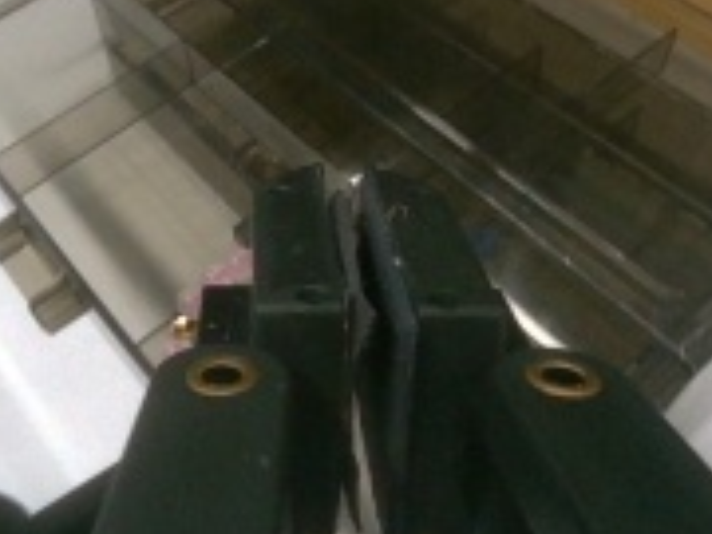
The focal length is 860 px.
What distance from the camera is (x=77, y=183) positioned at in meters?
0.32

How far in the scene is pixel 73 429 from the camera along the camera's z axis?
10.27 inches

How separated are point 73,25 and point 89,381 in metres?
0.12

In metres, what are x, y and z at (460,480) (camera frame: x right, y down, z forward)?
(0.009, 0.019, 0.081)

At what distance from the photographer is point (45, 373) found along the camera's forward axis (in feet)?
0.89

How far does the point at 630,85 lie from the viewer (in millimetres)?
291

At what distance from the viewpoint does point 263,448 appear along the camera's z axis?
63 mm

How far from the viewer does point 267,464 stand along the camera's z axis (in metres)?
0.06

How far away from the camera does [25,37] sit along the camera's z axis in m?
0.27

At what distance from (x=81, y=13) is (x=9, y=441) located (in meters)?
0.14

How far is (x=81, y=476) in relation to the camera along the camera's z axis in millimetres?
253

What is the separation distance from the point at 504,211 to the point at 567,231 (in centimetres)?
1.3

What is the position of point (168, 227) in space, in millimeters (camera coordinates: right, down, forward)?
(-68, -14, 304)

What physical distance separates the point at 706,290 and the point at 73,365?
0.622 ft

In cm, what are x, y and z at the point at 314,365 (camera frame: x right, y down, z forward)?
(-0.4, 0.9, 7.9)

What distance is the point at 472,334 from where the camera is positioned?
7.6 cm
